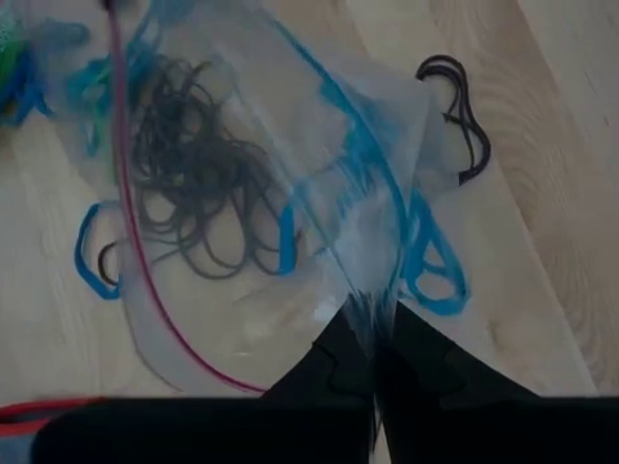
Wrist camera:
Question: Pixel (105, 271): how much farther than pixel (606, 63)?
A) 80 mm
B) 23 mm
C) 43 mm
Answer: A

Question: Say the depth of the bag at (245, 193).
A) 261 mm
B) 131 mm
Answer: A

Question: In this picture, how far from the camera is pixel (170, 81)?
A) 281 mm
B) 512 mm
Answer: A

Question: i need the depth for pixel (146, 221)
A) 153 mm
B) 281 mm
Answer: B

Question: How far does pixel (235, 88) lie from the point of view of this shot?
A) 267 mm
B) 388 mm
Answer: A

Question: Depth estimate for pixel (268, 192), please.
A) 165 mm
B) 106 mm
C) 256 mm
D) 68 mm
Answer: C

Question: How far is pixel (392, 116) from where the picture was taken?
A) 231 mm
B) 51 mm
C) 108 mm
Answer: A

